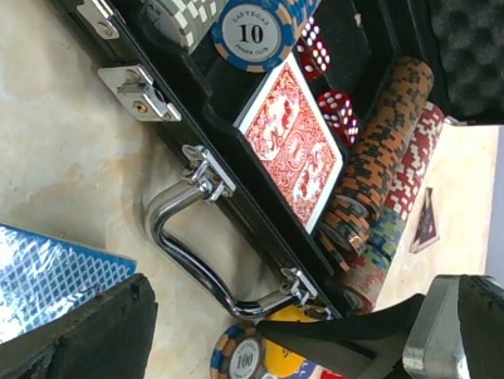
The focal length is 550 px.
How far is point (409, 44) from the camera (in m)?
0.389
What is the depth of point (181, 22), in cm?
19.0
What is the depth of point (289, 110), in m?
0.282
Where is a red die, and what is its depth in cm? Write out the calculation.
Location: (334, 103)
Edges: (329, 91), (353, 143)
Apparent size = √((353 - 329)² + (143 - 91)²) = 57 px
Real size ≈ 3.7 cm
Depth = focal length × real size / apparent size = 550 × 3.7 / 57 = 35.7 cm
